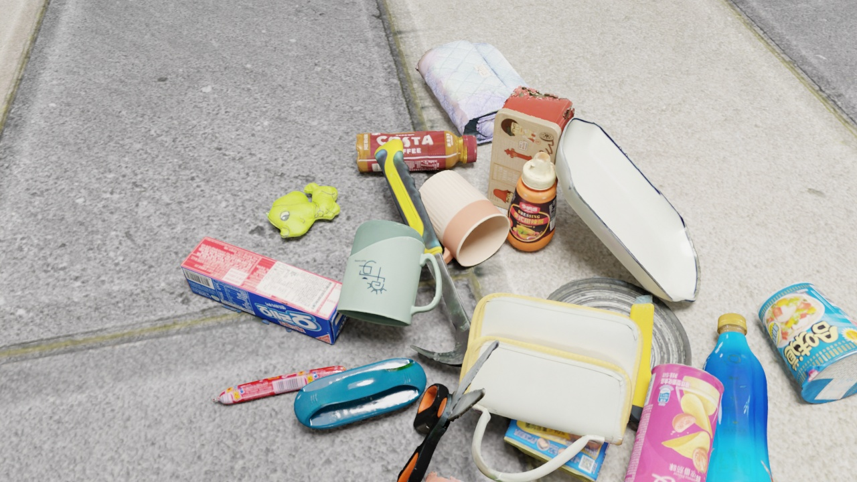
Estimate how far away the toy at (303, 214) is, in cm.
84.8
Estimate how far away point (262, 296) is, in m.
0.717
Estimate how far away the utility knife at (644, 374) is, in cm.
68.4
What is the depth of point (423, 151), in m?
0.874
